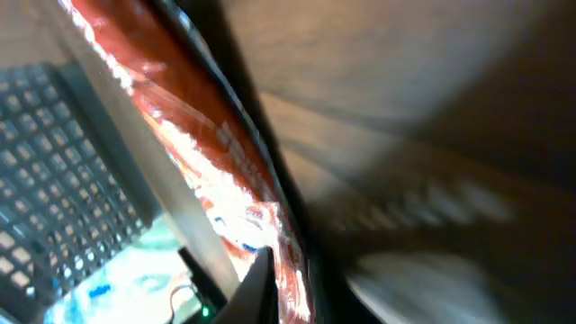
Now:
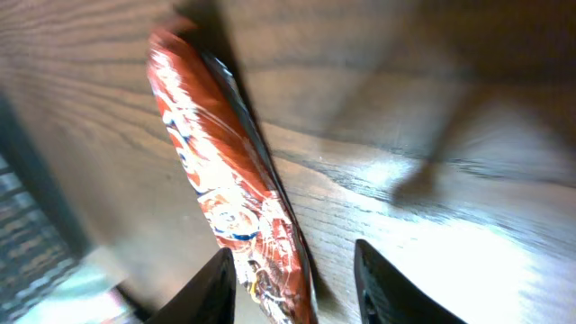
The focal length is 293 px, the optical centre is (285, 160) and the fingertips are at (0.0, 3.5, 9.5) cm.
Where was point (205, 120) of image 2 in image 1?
[154, 96]
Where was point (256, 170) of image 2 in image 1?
[244, 175]
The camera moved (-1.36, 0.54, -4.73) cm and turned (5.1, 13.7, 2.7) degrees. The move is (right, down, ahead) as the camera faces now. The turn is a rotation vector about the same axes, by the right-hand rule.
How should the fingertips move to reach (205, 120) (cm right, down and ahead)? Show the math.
Match in image 1: (154, 96)
Lens distortion: small
With the camera's turn undone = (154, 96) rotated by (-5.1, -13.7, -2.7) degrees = (58, 124)
Disparity in x = 58 - 205 = -147 px
Pixels from centre = 58 - 285 = -227 px
Depth = (focal length · move right - pixels from centre · move ahead) / disparity = (293 · (-1.36) - (-227) · (-4.73)) / (-147) = (-398.48 - 1073.71) / (-147) = -1472.19 / (-147) = 10.0 cm
Right of the camera = (x - centre x) · depth / focal length = (205 - 285) · 10.0 / 293 = -2.7 cm
Down from the camera = (y - centre y) · depth / focal length = (120 - 160) · 10.0 / 293 = -1.4 cm
Offset = (right, down, depth) - fingertips = (-2.7, -1.4, 10.0) - (0.0, 3.5, 9.5) = (-2.7, -4.9, 0.5) cm
Between the fingers? no
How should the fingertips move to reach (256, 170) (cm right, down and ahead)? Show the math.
Match in image 1: (244, 175)
Lens distortion: small
With the camera's turn undone = (244, 175) rotated by (-5.1, -13.7, -2.7) degrees = (169, 207)
Disparity in x = 169 - 256 = -87 px
Pixels from centre = 169 - 285 = -116 px
Depth = (focal length · move right - pixels from centre · move ahead) / disparity = (293 · (-1.36) - (-116) · (-4.73)) / (-87) = (-398.48 - 548.68) / (-87) = -947.16 / (-87) = 10.9 cm
Right of the camera = (x - centre x) · depth / focal length = (256 - 285) · 10.9 / 293 = -1.1 cm
Down from the camera = (y - centre y) · depth / focal length = (170 - 160) · 10.9 / 293 = 0.4 cm
Offset = (right, down, depth) - fingertips = (-1.1, 0.4, 10.9) - (0.0, 3.5, 9.5) = (-1.1, -3.1, 1.4) cm
Between the fingers? no
